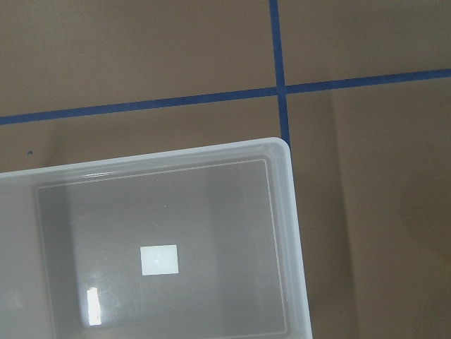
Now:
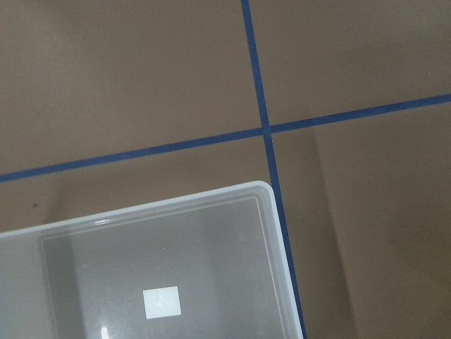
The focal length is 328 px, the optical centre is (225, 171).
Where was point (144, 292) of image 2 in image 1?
[142, 248]
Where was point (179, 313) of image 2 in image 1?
[176, 271]
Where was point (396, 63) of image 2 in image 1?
[424, 28]
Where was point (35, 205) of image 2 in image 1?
[30, 151]
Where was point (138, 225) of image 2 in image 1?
[139, 180]
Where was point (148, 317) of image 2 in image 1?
[144, 273]
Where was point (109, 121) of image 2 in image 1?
[114, 66]
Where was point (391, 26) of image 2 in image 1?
out of view
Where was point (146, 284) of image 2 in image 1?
[144, 240]
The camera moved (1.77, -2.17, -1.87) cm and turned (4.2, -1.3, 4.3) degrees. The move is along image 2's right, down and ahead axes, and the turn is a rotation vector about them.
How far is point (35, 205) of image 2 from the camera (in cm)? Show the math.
In image 1: (30, 151)
Lens distortion: small
Without the rotation = (30, 151) rotated by (-4.2, 1.3, -4.3) degrees = (40, 189)
Shift in y = 189 - 205 = -16 px
Pixels from centre = 189 - 171 = 18 px
Depth = (focal length * move down - pixels from centre * move ahead) / shift = (328 * (-2.17) - 18 * (-1.87)) / (-16) = (-711.76 - (-33.66)) / (-16) = -678.1 / (-16) = 42.4 cm
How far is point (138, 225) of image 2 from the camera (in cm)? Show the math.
In image 1: (139, 180)
Lens distortion: small
Without the rotation = (139, 180) rotated by (-4.2, 1.3, -4.3) degrees = (148, 210)
Shift in y = 210 - 225 = -15 px
Pixels from centre = 210 - 171 = 39 px
Depth = (focal length * move down - pixels from centre * move ahead) / shift = (328 * (-2.17) - 39 * (-1.87)) / (-15) = (-711.76 - (-72.93)) / (-15) = -638.83 / (-15) = 42.6 cm
